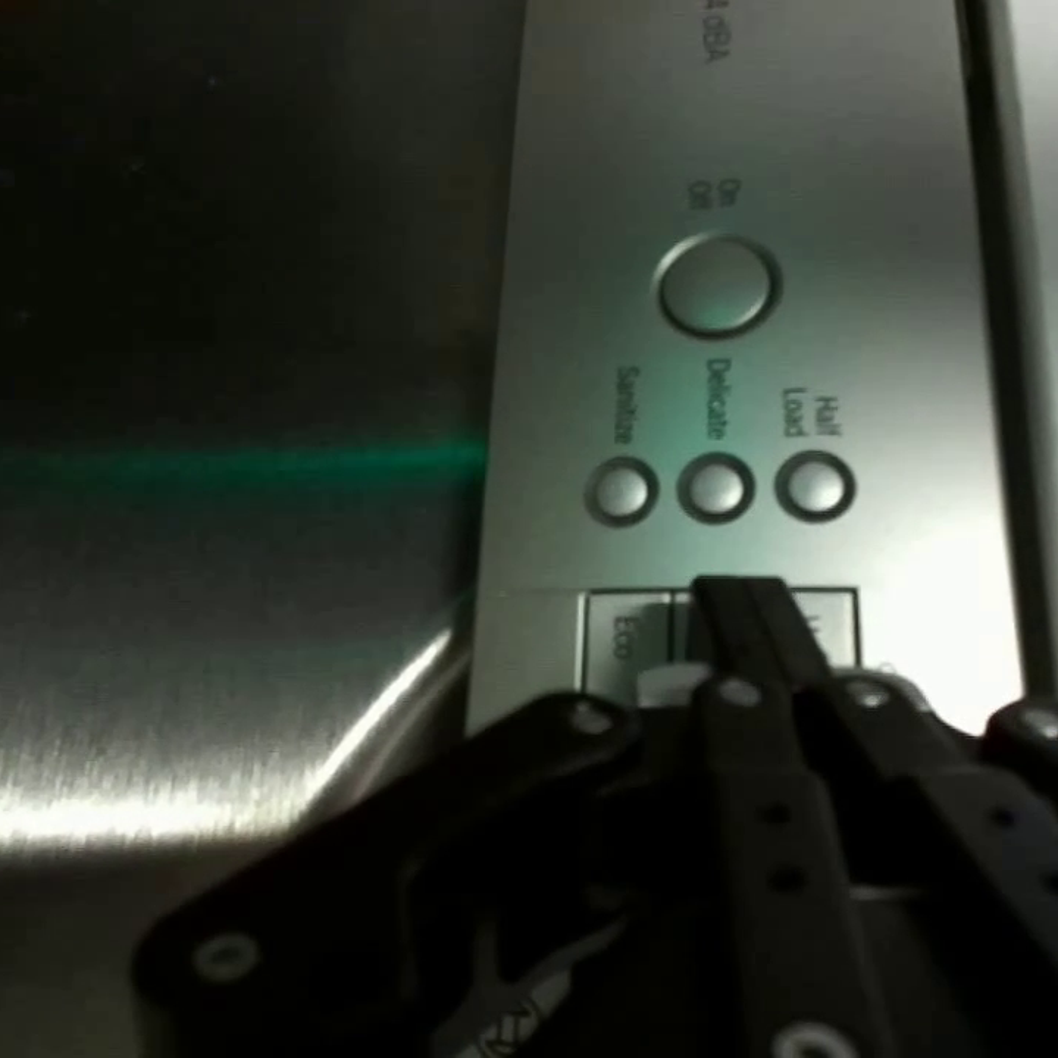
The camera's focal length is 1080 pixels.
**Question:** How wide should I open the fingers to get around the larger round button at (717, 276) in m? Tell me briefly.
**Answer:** Around 0.021m, I'd say.

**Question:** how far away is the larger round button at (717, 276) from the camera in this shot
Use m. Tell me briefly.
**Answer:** Close to 0.204m.

